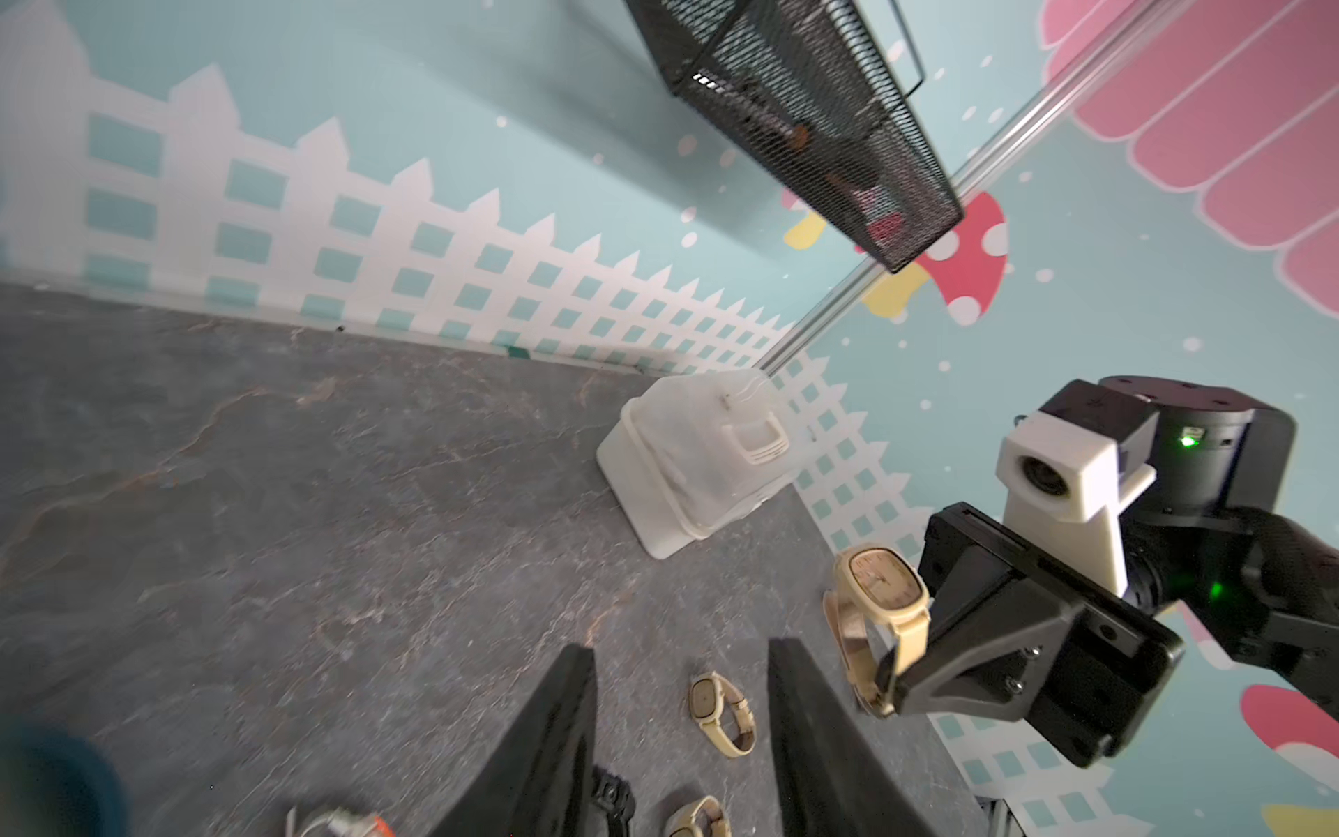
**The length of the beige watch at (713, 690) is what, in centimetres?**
8.5 centimetres

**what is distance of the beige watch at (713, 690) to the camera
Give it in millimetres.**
419 millimetres

